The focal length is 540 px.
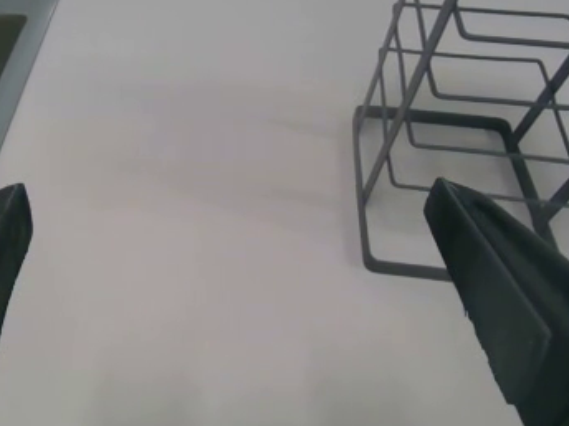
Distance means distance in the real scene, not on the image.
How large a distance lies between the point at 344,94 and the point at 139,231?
0.713 ft

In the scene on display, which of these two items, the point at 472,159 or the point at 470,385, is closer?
the point at 470,385

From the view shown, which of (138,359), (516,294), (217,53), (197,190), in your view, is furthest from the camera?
(217,53)

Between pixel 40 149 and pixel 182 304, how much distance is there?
0.170 m

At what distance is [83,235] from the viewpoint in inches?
12.98

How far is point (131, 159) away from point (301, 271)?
0.489ft

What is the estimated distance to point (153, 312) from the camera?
0.301 metres

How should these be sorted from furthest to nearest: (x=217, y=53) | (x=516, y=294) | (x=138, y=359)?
(x=217, y=53) → (x=138, y=359) → (x=516, y=294)

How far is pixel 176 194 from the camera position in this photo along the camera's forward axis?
36.5 centimetres

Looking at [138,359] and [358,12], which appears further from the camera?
[358,12]

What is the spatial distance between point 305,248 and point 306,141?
0.337 feet

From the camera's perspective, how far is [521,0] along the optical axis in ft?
2.090

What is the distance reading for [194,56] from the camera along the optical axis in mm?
478

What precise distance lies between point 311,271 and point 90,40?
0.307 meters

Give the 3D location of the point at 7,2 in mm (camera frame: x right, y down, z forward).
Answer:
(-275, -212, 501)

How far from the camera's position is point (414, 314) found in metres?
0.330

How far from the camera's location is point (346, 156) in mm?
413

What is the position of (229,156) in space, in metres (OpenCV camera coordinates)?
(-0.042, -0.042, 0.397)

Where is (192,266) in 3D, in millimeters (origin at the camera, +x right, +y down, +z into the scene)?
(-57, 33, 327)

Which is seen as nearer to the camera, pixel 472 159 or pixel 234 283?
pixel 234 283

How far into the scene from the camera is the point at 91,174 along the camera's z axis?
1.200 feet

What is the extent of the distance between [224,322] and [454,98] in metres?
0.274

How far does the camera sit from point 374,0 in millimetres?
576
